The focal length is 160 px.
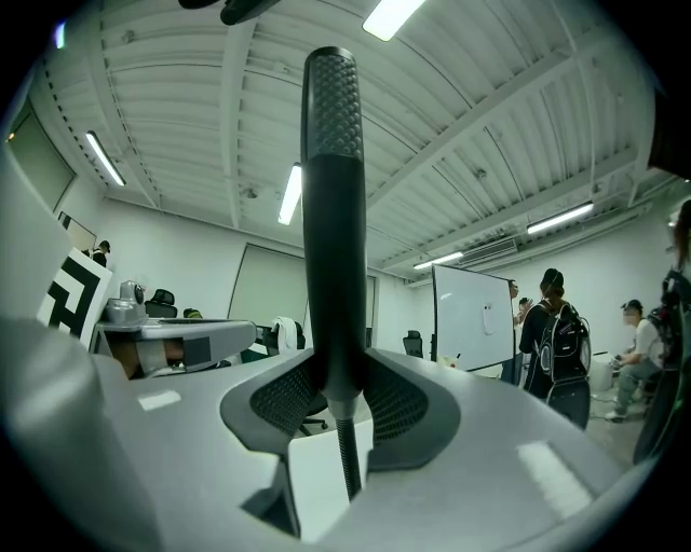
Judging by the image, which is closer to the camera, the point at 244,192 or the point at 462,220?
the point at 244,192

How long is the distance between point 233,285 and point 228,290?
0.486 feet

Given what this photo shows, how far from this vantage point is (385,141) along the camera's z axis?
1.32 m

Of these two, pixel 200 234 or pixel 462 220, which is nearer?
pixel 462 220

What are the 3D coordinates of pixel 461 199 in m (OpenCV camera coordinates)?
(1.616, -0.981, 1.848)

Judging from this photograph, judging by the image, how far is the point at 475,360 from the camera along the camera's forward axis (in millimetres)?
1011

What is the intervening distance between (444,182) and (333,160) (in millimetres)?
2254

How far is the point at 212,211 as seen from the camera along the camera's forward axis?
2.57 meters

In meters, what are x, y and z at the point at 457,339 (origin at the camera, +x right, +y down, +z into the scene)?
(0.869, 0.519, 1.049)

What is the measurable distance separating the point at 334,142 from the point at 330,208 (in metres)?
0.04

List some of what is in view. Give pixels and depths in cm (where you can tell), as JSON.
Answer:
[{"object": "whiteboard", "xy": [474, 318], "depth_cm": 113.1}, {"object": "thin hose", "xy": [348, 458]}]

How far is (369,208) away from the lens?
6.857 ft

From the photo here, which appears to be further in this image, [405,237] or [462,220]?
[405,237]

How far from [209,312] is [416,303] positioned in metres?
4.94

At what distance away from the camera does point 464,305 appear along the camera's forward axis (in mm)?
1152

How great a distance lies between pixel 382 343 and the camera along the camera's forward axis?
12.538 feet

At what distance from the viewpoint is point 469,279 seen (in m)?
1.24

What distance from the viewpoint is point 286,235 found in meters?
3.24
